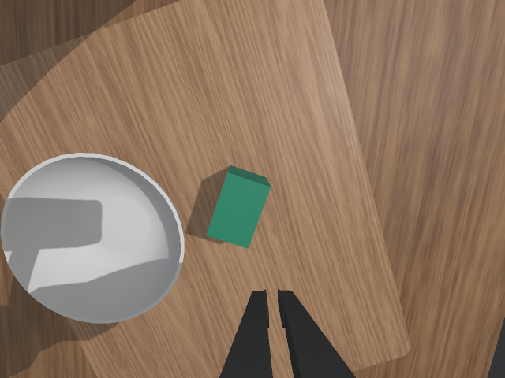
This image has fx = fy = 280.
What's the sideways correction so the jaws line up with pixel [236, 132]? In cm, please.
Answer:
left by 2.3
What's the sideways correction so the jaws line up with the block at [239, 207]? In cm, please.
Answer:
left by 1.9
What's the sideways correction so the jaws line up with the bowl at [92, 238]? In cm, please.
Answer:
left by 16.6
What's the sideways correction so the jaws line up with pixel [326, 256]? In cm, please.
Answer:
right by 6.9
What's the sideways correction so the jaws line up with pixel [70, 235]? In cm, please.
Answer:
left by 18.3
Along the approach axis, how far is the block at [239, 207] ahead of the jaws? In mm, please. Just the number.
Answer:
101
